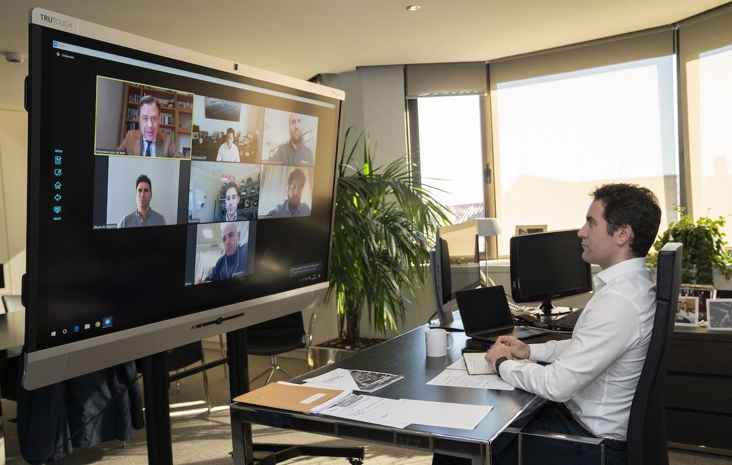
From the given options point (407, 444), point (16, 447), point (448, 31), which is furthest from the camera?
point (448, 31)

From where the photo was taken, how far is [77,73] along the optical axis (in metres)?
1.76

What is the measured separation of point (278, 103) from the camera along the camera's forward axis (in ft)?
8.54

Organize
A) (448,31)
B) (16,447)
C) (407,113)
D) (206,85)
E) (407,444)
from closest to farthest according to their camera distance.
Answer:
1. (407,444)
2. (206,85)
3. (16,447)
4. (448,31)
5. (407,113)

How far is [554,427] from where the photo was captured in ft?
6.83

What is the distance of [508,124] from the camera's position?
6270mm

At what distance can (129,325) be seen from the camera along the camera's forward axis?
6.70ft

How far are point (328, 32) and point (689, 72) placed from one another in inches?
124

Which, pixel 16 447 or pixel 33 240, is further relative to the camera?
pixel 16 447

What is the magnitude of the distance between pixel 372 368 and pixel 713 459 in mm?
2322

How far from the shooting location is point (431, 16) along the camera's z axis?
4.67 m

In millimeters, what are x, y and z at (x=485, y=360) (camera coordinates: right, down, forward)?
(462, 497, 2338)

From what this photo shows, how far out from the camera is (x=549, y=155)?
6074 millimetres

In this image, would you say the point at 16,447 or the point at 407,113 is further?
the point at 407,113

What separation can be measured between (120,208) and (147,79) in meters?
0.44

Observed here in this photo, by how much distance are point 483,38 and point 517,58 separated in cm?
89

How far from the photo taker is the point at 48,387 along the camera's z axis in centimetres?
339

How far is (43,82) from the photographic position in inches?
65.8

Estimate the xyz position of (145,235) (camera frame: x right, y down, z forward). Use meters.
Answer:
(-0.75, 0.01, 2.04)

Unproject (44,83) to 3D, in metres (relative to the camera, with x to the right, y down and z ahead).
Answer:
(-0.89, -0.41, 1.67)

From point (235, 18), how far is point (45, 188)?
310 cm

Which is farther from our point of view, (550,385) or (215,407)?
(215,407)

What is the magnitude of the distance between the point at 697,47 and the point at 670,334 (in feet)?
14.3
